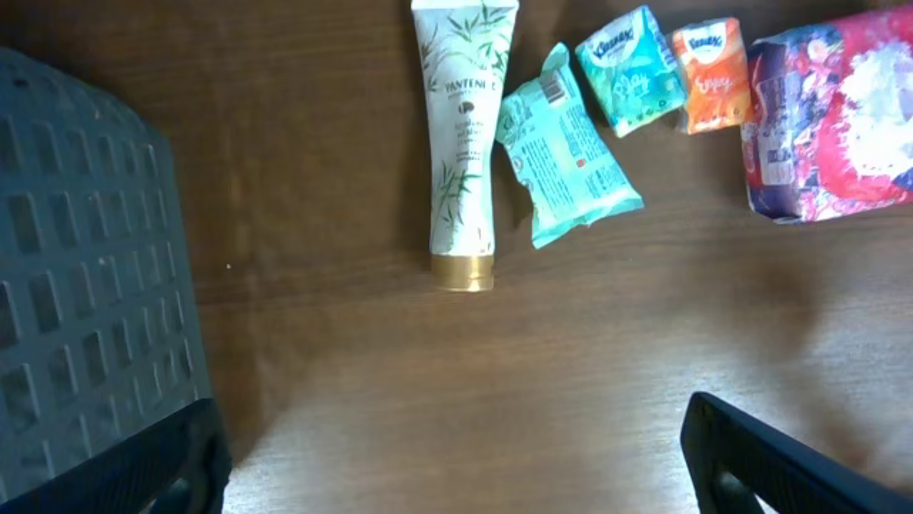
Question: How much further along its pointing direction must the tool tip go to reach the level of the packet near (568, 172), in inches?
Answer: ~10.0 inches.

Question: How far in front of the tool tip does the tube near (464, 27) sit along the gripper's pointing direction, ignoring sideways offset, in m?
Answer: ~0.289 meters.

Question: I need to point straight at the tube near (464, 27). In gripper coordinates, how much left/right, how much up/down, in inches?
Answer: 0.2 inches to the right and 2.9 inches up.

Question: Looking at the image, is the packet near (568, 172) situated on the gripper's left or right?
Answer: Right.

